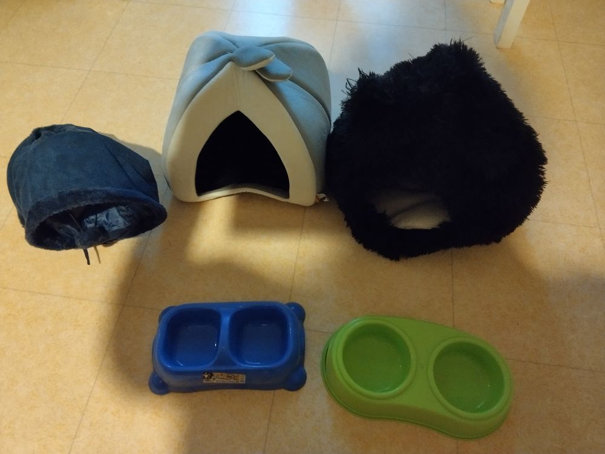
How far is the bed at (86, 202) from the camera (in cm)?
92.3
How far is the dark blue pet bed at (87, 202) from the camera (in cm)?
92.3
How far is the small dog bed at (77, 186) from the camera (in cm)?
92.3
